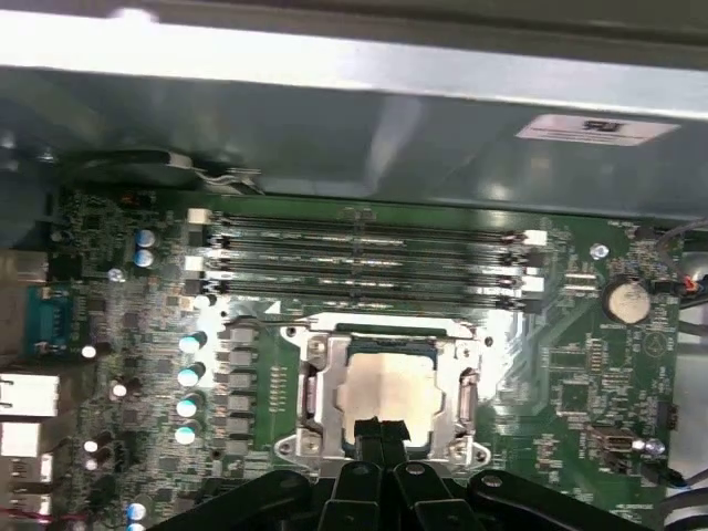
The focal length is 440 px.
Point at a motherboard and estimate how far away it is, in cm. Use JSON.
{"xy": [227, 331], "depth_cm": 20.7}
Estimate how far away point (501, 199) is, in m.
0.20
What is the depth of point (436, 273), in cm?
21.0
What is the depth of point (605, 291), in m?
0.21
